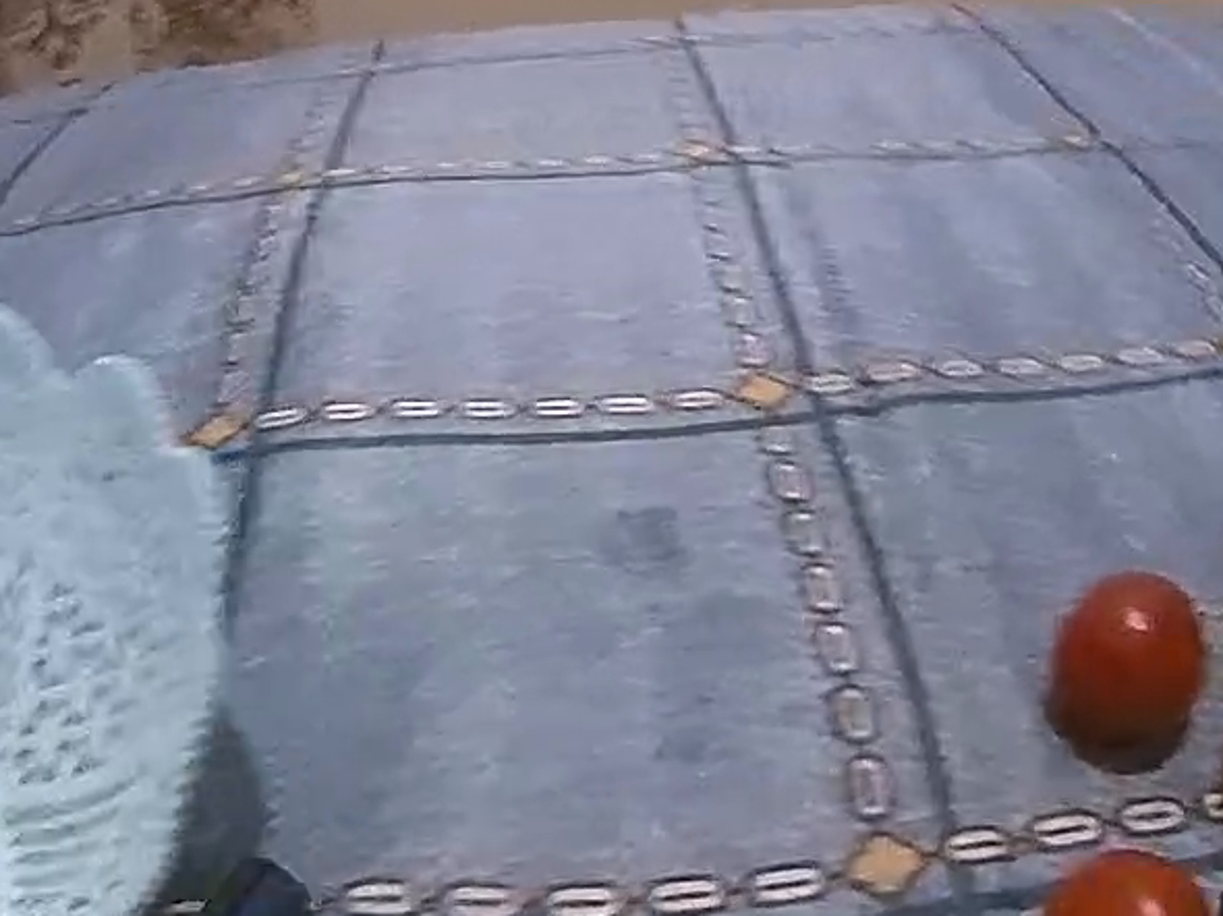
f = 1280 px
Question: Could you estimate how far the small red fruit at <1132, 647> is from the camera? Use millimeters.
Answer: About 207 mm.

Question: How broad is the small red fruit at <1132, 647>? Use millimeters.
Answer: About 26 mm.

